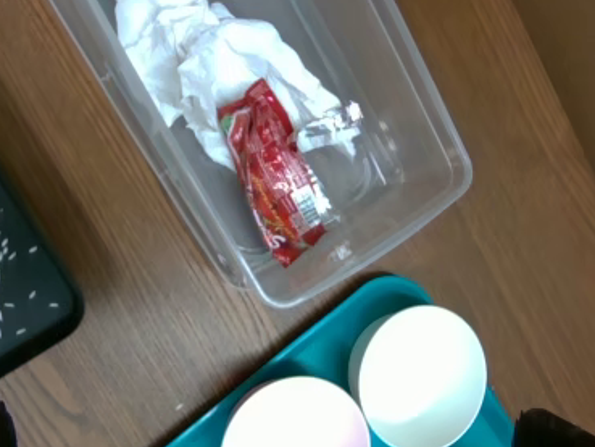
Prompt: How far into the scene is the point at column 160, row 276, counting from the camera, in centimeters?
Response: Approx. 40.7 cm

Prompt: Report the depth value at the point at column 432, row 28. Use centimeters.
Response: Approx. 51.0 cm

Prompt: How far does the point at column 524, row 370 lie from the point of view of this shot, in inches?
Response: Approx. 20.8 in

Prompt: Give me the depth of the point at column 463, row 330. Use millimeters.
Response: Approx. 446 mm

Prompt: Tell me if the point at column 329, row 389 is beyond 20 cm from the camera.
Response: Yes

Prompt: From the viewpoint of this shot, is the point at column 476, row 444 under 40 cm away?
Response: No

